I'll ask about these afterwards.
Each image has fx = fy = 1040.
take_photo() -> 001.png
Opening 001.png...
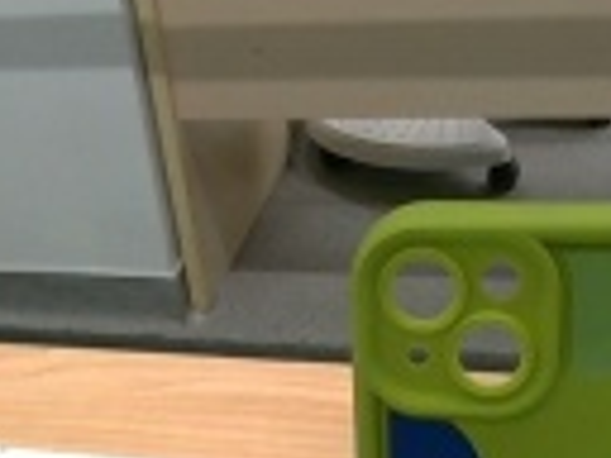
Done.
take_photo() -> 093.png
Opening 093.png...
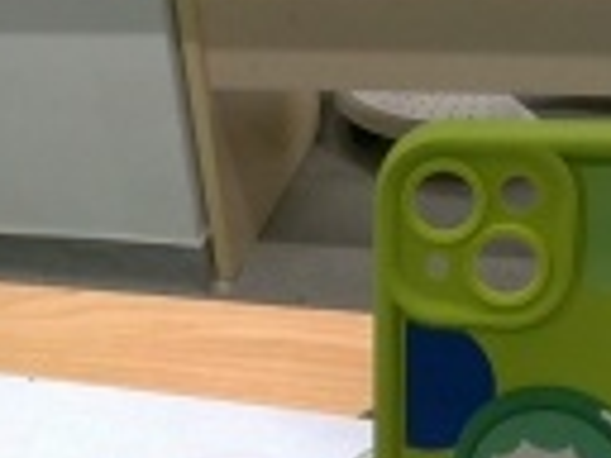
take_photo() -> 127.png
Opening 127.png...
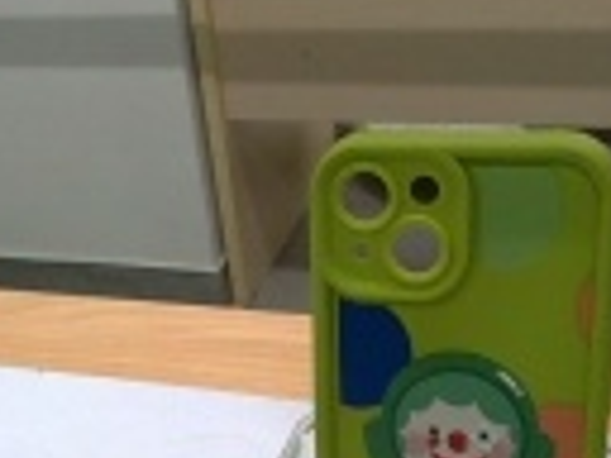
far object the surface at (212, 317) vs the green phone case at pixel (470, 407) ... The surface at (212, 317).
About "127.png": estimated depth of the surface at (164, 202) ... 5 feet.
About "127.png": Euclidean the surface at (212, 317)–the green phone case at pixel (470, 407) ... 1 foot.
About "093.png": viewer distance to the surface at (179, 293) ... 5 feet.
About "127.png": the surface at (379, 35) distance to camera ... 5 feet.
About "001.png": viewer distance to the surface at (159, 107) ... 5 feet.
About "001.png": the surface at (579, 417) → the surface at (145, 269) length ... 5 feet.
